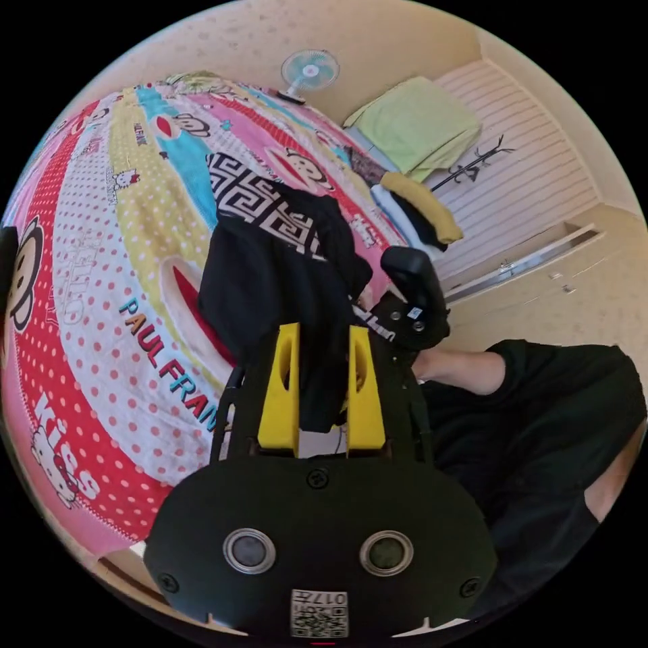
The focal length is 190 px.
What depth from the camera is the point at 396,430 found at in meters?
0.064

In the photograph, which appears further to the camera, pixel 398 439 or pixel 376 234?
pixel 376 234

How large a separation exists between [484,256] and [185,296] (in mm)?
2937

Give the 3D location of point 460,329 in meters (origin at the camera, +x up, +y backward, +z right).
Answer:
(0.013, -1.255, 1.032)

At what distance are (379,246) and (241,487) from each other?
49.0cm

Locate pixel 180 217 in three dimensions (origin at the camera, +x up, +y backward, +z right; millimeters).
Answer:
(145, -176, -187)

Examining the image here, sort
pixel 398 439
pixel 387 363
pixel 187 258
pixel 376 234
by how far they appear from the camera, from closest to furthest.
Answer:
1. pixel 398 439
2. pixel 387 363
3. pixel 187 258
4. pixel 376 234

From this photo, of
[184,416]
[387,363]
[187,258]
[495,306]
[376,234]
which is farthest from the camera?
[495,306]

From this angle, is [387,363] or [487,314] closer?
[387,363]

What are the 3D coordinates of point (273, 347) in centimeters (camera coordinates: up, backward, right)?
(-0.9, -9.9, -2.8)

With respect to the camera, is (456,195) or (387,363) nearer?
(387,363)

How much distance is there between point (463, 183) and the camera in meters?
1.451

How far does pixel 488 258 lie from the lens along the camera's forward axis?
1818 mm

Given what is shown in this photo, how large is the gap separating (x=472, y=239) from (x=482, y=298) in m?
1.161

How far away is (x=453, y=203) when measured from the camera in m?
1.720

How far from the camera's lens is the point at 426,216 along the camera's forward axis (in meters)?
0.526

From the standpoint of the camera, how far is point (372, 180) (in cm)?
62.8

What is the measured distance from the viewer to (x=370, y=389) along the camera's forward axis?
0.079m

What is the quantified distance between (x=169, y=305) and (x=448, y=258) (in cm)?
287.8

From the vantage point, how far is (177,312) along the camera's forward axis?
150 millimetres

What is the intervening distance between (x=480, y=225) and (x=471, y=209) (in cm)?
22.9

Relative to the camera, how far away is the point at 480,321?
3.724ft
